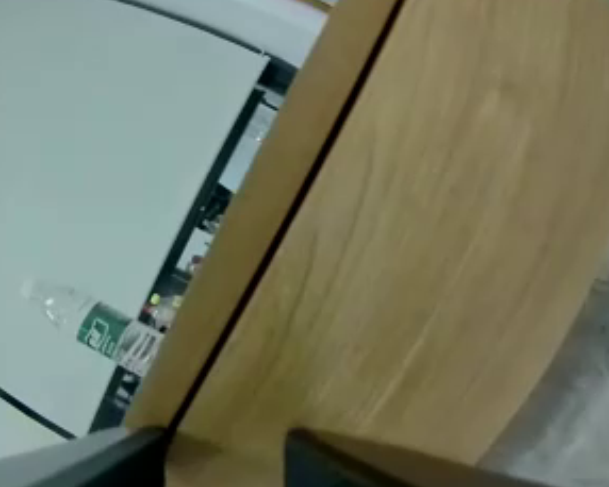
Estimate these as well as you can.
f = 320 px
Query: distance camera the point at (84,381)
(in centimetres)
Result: Measured from the camera, the point at (84,381) is 103.5 centimetres away.
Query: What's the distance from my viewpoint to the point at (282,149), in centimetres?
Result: From the lens, the point at (282,149) is about 10.1 centimetres away.
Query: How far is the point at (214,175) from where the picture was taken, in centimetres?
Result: The camera is separated from the point at (214,175) by 113.5 centimetres.
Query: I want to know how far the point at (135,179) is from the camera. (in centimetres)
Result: Looking through the camera, the point at (135,179) is about 100.5 centimetres away.
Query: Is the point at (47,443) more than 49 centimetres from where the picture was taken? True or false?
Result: true
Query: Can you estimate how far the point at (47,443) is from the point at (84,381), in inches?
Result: As the crow flies, the point at (84,381) to the point at (47,443) is 18.4 inches.
